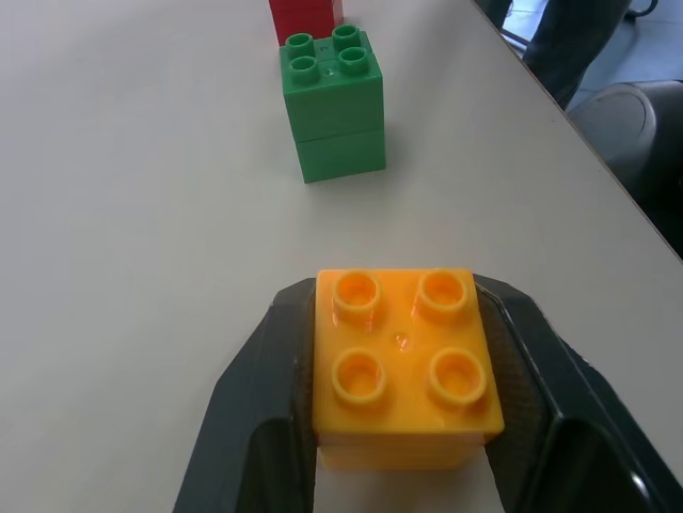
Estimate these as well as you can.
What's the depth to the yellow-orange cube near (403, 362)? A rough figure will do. 8 cm
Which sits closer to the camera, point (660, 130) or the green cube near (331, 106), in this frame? The green cube near (331, 106)
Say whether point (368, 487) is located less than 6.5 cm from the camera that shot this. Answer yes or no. No
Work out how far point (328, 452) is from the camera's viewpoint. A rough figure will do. 8 cm
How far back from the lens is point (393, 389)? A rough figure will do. 7 cm
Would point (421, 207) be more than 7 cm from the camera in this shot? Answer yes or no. Yes
